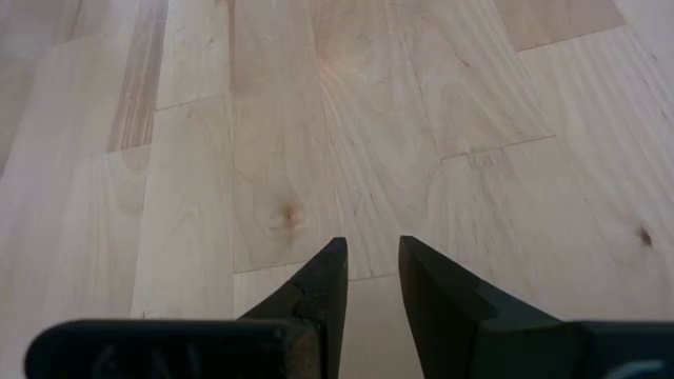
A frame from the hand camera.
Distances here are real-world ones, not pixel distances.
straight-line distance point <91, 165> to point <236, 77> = 9.1cm
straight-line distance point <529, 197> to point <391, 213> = 5.2cm
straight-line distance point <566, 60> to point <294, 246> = 14.2cm
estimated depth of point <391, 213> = 13.7cm
